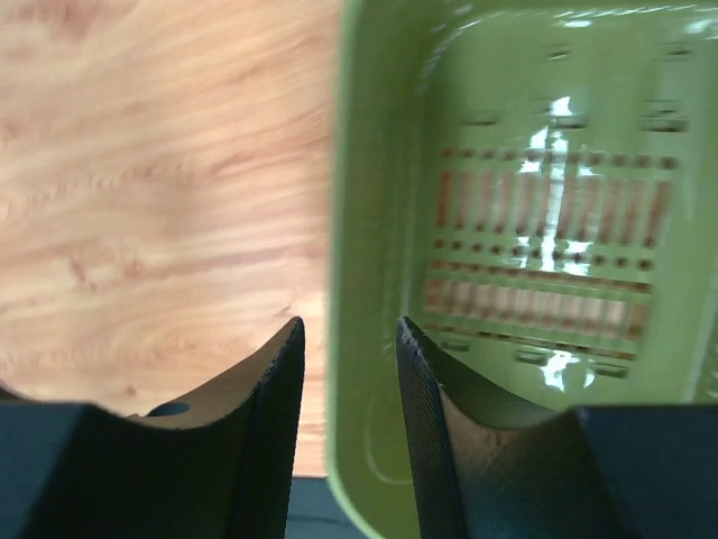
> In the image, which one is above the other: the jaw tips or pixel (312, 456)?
the jaw tips
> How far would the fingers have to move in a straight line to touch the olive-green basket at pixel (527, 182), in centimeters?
25.8 centimeters
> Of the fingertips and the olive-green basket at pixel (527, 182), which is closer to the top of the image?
the olive-green basket at pixel (527, 182)
